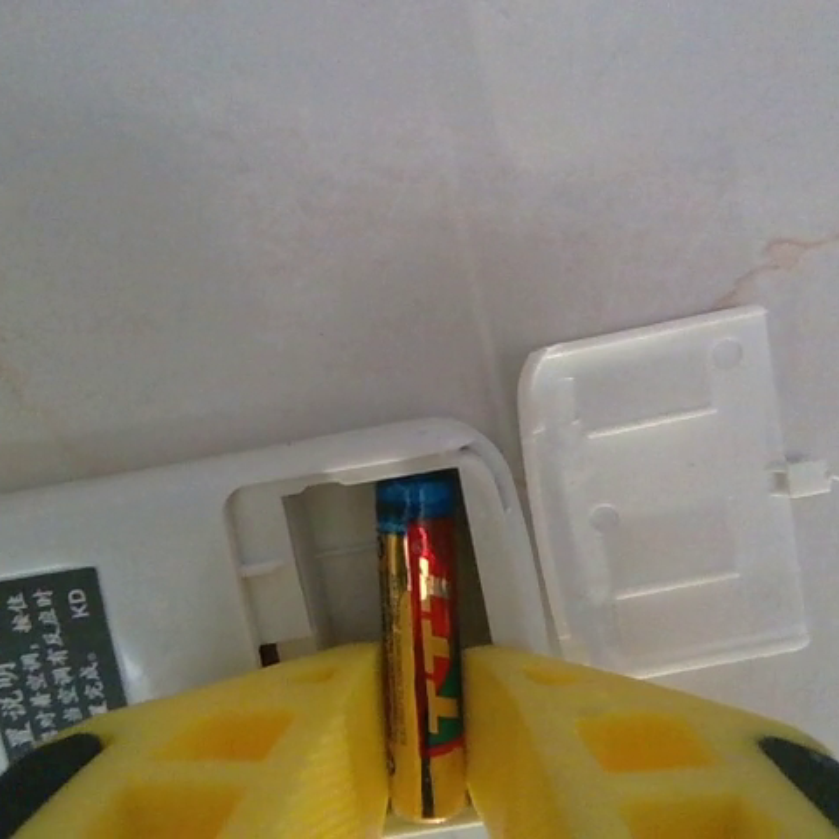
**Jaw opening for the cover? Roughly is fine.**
0.04 metres

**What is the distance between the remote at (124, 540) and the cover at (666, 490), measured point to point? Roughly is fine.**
0.07 metres

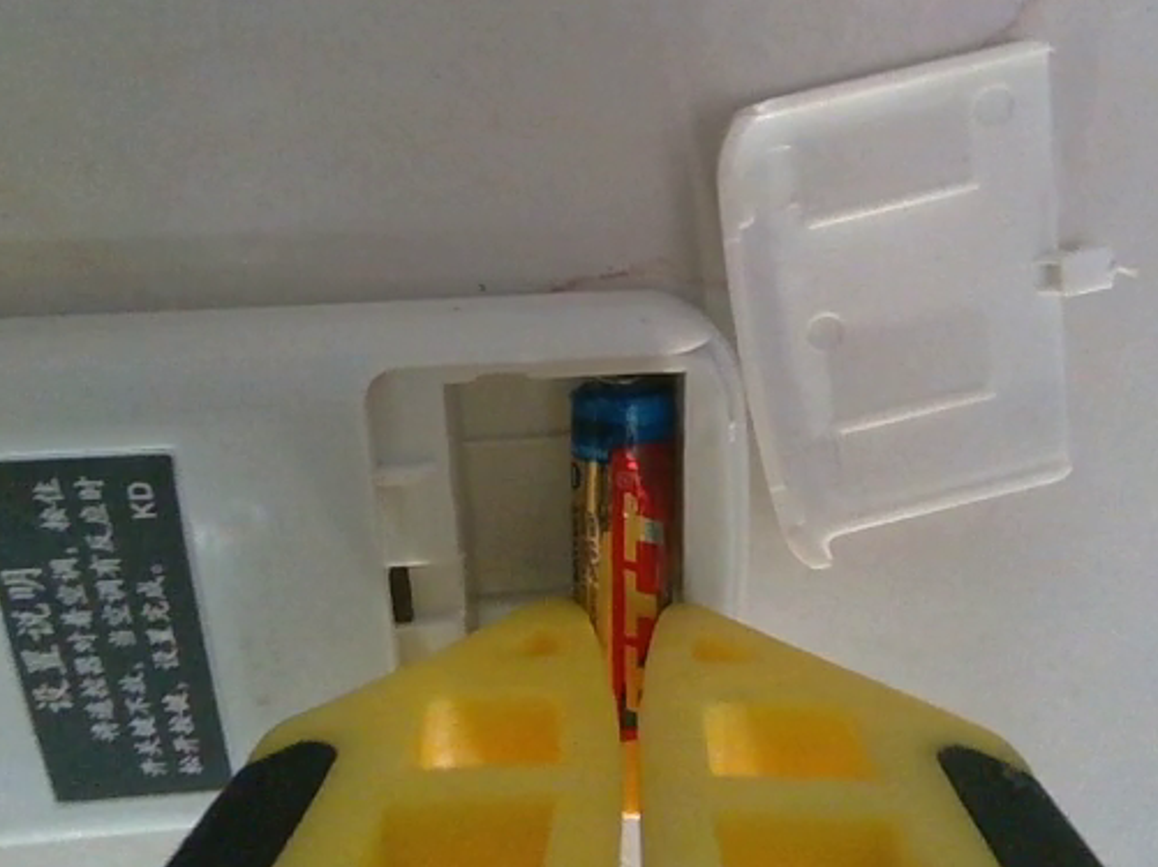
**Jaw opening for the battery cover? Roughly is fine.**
0.04 metres

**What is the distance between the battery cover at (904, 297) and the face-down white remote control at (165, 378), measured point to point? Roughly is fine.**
0.07 metres

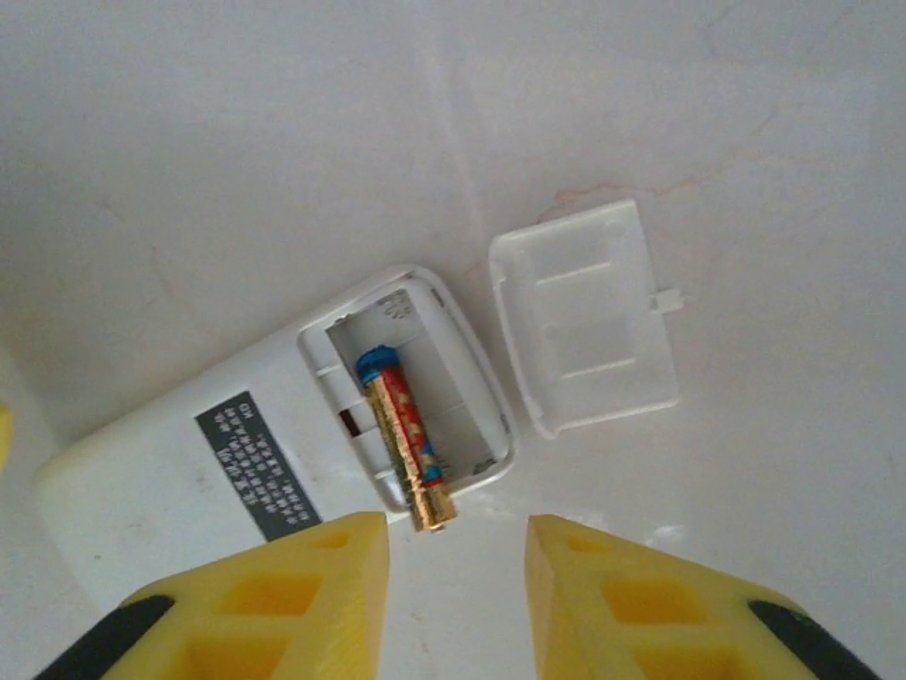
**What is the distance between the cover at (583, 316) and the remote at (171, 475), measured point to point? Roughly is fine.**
0.11 metres

